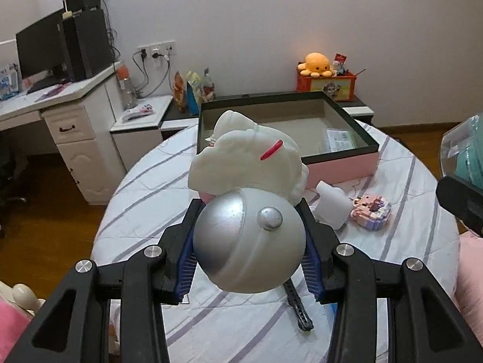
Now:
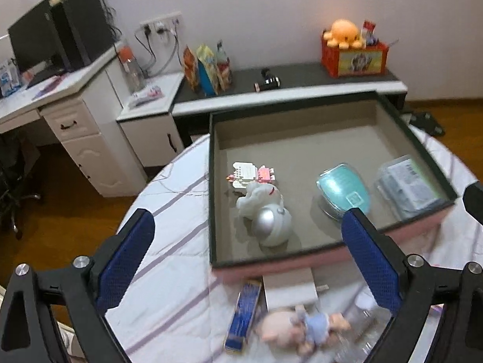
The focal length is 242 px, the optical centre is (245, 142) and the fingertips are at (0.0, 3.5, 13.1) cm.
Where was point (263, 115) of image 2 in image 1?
[237, 107]
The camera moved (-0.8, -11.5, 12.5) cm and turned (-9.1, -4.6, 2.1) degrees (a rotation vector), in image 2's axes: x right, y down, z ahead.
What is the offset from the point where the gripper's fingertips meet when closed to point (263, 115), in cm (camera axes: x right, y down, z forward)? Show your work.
In image 1: (237, 107)
Lens distortion: small
Corrected for the turn = (237, 107) rotated by (9.1, 4.6, -2.1) degrees = (254, 66)
Disparity in y = 66 - 115 = -49 px
Pixels from centre = 66 - 142 = -76 px
Depth = (focal length * move down - pixels from centre * move ahead) / disparity = (242 * (-11.5) - (-76) * 12.5) / (-49) = (-2783 - (-950)) / (-49) = -1833 / (-49) = 37.4 cm
Right of the camera = (x - centre x) * depth / focal length = (263 - 245) * 37.4 / 242 = 2.8 cm
Down from the camera = (y - centre y) * depth / focal length = (115 - 142) * 37.4 / 242 = -4.2 cm
Offset = (right, down, depth) - fingertips = (2.8, -4.2, 37.4) - (0.0, 3.5, 13.1) = (2.8, -7.7, 24.3) cm
Between the fingers? no
